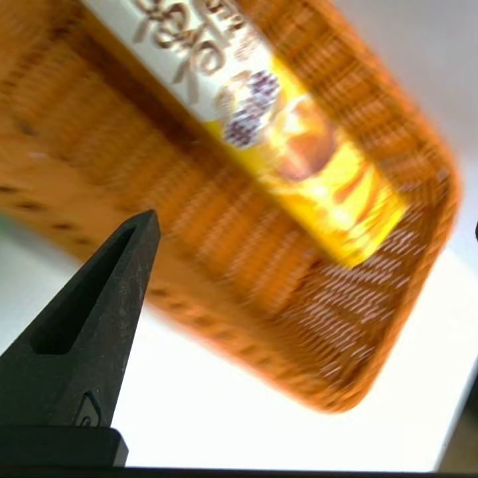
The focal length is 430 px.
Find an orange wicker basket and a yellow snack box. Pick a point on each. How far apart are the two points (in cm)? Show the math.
Orange wicker basket: pixel (263, 279), depth ≈ 30.6 cm
Yellow snack box: pixel (276, 126), depth ≈ 23.6 cm
Gap in the image plane ≈ 9.0 cm
Depth gap = 30.6 - 23.6 = 7.0 cm
Distance = √(gap in the image plane² + depth gap²) = √(9.0² + 7.0²) = 11.4 cm
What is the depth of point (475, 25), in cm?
24.1
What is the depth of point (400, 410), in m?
0.38
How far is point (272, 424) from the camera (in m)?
0.32
